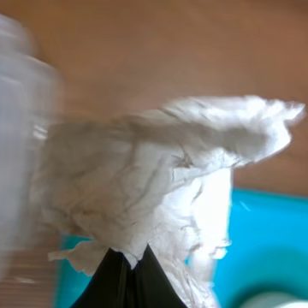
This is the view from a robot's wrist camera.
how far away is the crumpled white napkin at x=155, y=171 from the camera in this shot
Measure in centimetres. Around 27.6 centimetres.
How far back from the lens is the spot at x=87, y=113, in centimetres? Close to 28.3 centimetres.
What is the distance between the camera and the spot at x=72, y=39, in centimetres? It's roughly 28.2 centimetres from the lens.
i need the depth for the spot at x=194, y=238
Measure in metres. About 0.287 metres.
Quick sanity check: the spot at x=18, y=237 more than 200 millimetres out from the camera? yes
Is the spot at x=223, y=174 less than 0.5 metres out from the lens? yes
